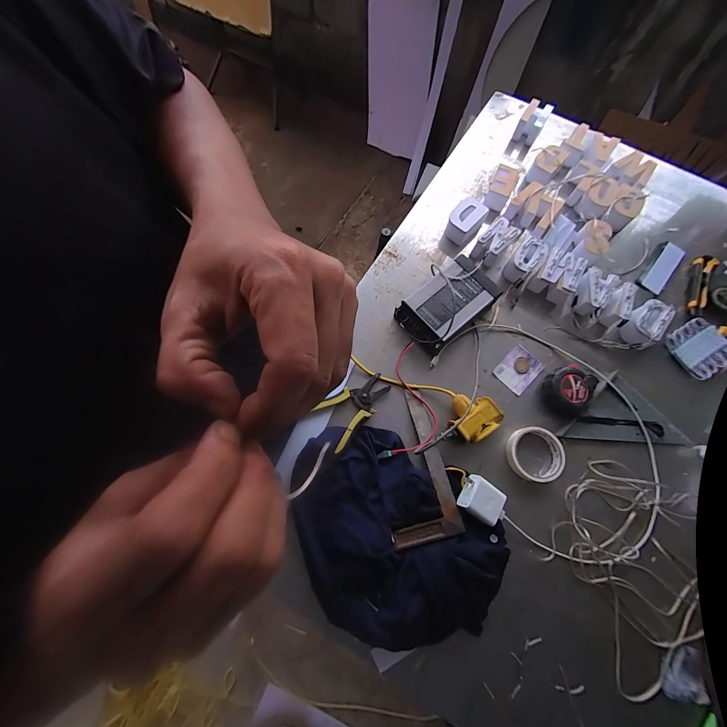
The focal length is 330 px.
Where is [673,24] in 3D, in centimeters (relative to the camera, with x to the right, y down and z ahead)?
(95.5, -104.6, 101.1)

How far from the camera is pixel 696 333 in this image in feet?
2.133

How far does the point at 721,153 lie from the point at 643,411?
128.0 cm

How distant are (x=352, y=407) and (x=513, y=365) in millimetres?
321

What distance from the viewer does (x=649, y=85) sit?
1169 millimetres

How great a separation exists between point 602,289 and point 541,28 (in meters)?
1.252

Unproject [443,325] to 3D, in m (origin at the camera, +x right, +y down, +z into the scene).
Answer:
(0.146, -0.069, 0.596)

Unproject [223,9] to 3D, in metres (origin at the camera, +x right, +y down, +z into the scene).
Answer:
(-0.679, -1.714, 1.588)

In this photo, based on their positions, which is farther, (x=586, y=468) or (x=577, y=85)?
(x=577, y=85)

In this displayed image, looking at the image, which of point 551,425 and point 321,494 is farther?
point 551,425

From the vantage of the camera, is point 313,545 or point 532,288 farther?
point 532,288

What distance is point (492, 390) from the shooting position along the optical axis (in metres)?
0.621

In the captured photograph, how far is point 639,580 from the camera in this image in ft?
1.673

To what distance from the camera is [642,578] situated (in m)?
0.510

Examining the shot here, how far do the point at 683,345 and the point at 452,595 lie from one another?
0.644 meters

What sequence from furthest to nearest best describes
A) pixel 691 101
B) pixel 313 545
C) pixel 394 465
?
1. pixel 691 101
2. pixel 394 465
3. pixel 313 545

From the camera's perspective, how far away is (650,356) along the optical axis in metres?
0.657

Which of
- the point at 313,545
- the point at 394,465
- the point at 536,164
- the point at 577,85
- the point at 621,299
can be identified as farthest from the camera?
the point at 577,85

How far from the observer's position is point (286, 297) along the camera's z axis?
4.79 inches

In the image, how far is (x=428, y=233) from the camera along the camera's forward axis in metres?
0.712

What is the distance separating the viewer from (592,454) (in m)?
0.580

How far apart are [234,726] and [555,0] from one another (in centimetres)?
256.2

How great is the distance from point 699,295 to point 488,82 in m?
1.387
